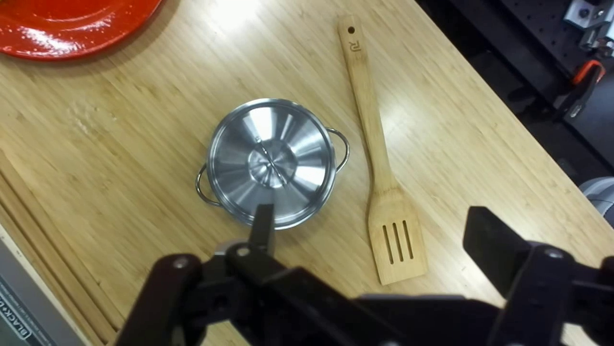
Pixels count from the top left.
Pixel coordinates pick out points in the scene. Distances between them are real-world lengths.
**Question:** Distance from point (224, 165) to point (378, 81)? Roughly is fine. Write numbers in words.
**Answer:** nineteen centimetres

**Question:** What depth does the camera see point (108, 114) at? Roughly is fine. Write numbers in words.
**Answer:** thirty-seven centimetres

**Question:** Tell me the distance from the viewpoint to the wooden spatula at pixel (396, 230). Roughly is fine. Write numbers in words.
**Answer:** forty centimetres

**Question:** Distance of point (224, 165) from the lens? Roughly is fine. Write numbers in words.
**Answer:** thirty-two centimetres

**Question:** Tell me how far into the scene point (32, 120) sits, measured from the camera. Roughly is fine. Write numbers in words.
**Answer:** thirty-seven centimetres

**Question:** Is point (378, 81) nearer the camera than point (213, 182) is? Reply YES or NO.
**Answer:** NO

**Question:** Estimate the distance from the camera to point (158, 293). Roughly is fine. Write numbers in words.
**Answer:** nine centimetres

